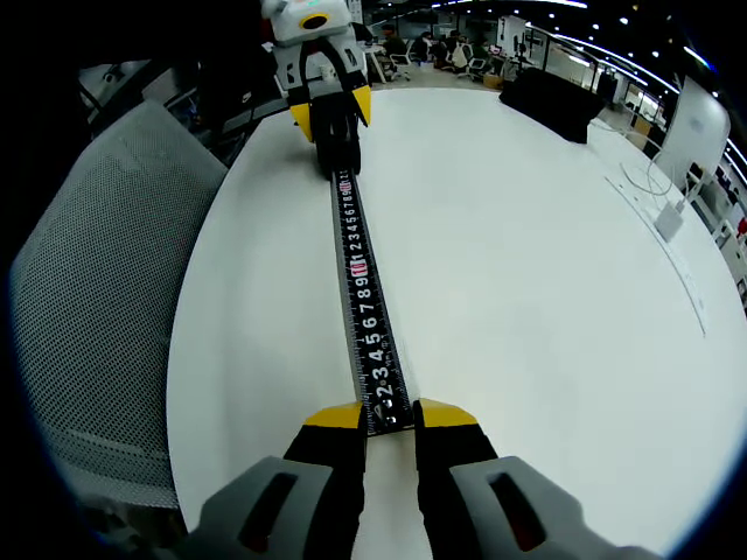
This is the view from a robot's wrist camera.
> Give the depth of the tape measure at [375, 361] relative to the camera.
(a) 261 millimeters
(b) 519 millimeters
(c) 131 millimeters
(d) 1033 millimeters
c
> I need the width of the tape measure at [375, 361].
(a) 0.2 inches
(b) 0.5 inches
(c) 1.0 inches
c
